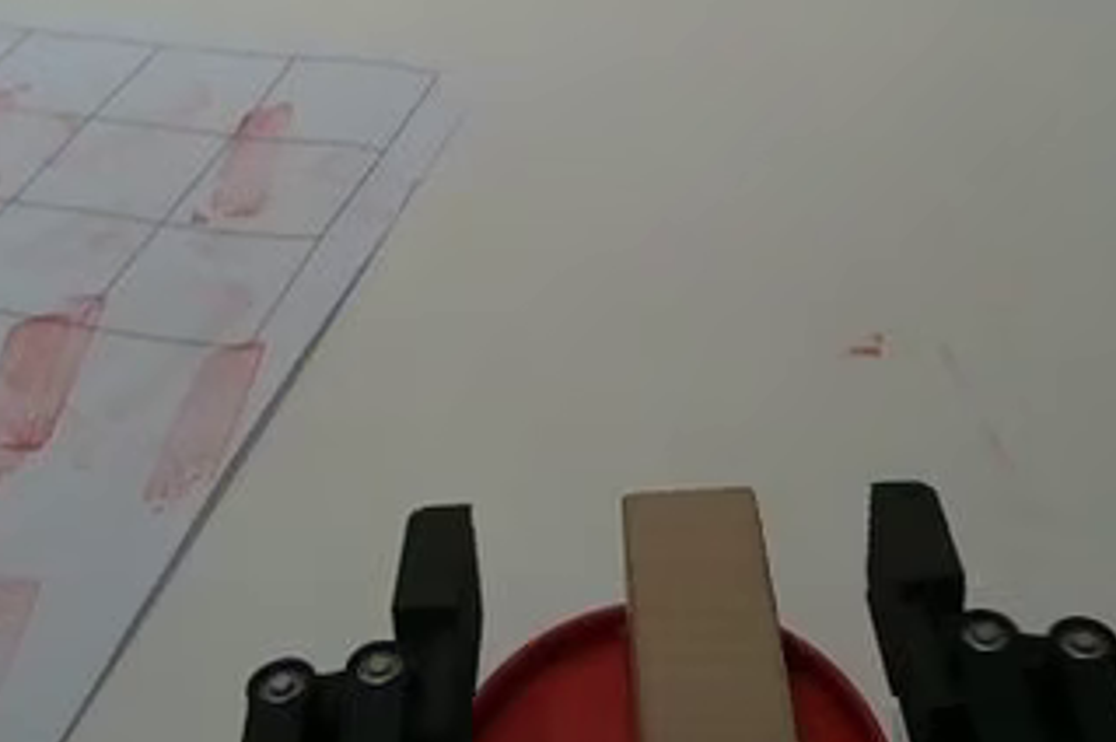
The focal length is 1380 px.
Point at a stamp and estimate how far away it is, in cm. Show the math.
Position in the image: (711, 670)
Endpoints: (632, 666), (782, 649)
Size in pixels = √((782 − 632)² + (666 − 649)²) = 151 px
Actual size ≈ 1.6 cm
Distance from the camera = focal length × actual size / size in pixels = 1380 × 1.6 / 151 = 14.6 cm
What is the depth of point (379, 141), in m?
0.316
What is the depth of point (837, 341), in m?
0.263
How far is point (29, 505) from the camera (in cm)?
23.9
